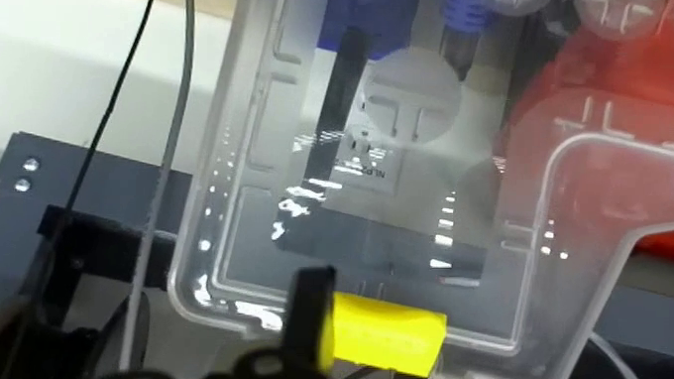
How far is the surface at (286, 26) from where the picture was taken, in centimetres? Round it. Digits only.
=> 27
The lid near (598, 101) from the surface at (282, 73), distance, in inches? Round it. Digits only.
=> 5
